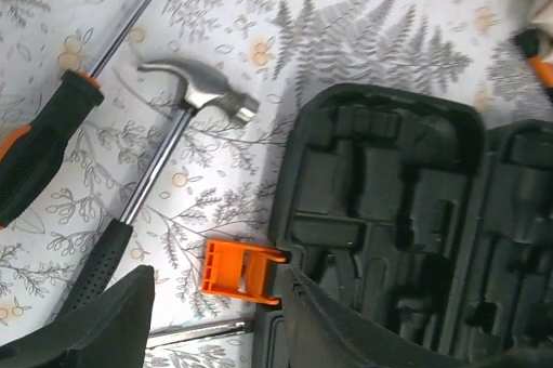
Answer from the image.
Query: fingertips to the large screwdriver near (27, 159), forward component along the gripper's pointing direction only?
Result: 3.2 inches.
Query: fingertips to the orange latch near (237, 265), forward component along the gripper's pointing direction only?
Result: 3.0 inches.
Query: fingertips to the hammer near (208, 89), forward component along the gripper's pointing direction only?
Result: 5.4 inches.
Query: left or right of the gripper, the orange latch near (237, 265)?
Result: Right.
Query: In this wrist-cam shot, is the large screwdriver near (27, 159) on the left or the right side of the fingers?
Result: Left.
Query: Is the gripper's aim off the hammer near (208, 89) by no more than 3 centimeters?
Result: Yes.
